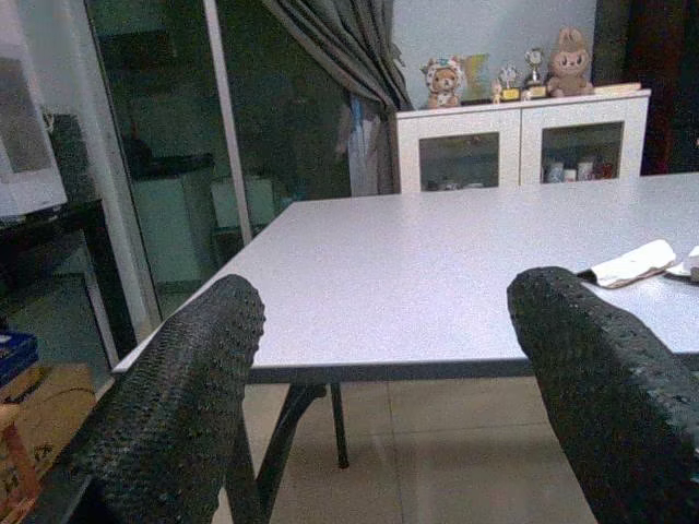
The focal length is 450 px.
**Question:** In three-dimensional space, how far apart are the spot at 188,476 and the spot at 627,455? No need to be exact. Reply in plain English.
**Answer:** roughly 6 centimetres

**Question:** How far is the spot at 410,107 located from the spot at 280,347? No need to be exact. Reply in plain English.
**Answer:** Roughly 142 centimetres.

**Question:** Find the distance between the spot at 591,356 and the camera. No need to be exact. Reply in plain English.
**Answer:** It's about 7 centimetres away.

**Question:** How far apart, point to point, are the spot at 526,80 and the spot at 44,400? No need to be exact. Reply in plain English.
**Answer:** They're about 173 centimetres apart.

**Question:** Please verify whether the lens is less than 310 centimetres from the spot at 410,107. Reply YES or NO.
**Answer:** YES

**Question:** As seen in the photo, which lies farther from the camera: the spot at 188,476 or the spot at 44,400? Reply in plain English.
**Answer:** The spot at 44,400, I'd say.

